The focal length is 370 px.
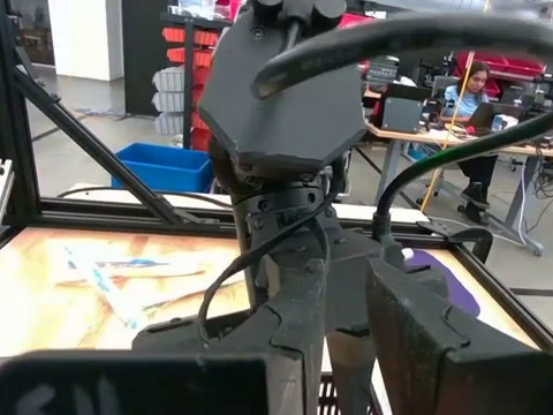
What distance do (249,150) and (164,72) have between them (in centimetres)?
261.0

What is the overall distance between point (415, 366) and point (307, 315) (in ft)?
0.07

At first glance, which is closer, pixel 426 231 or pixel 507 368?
pixel 507 368

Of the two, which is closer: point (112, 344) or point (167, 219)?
point (112, 344)

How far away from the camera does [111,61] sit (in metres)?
4.84

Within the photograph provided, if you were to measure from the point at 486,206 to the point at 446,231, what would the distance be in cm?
255.6

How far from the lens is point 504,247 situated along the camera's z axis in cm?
263.3

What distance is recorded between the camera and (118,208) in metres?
0.65

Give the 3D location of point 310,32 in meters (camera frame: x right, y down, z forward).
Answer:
(0.015, -0.078, 0.164)

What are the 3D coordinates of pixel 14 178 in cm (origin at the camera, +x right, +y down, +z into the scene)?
(-37.8, -4.2, 56.5)

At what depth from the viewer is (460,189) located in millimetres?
3281

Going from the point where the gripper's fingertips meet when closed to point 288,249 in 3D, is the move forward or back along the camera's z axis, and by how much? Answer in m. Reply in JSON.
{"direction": "forward", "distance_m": 0.068}

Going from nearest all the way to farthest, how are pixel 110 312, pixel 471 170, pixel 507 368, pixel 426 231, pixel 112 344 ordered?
pixel 507 368 → pixel 112 344 → pixel 110 312 → pixel 426 231 → pixel 471 170

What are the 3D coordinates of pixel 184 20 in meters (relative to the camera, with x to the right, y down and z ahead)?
(-0.562, -1.158, 2.340)

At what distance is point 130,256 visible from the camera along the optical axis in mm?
556

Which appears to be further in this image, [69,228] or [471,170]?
[471,170]

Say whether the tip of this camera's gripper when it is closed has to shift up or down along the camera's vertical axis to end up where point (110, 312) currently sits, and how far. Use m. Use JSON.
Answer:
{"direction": "down", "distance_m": 0.105}

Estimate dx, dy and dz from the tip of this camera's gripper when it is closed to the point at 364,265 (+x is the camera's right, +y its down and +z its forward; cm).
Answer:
(1.8, 0.6, 4.8)

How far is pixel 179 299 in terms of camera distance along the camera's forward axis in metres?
0.48

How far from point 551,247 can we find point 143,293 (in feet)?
10.63

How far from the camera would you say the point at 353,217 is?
2.423 feet

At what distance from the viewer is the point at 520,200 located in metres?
2.70

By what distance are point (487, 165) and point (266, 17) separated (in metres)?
3.13

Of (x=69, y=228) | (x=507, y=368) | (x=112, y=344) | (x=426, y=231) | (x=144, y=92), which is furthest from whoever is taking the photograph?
(x=144, y=92)

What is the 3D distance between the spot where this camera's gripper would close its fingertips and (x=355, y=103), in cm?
7.5

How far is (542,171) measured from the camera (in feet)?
9.09

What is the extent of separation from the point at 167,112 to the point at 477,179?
2.41m
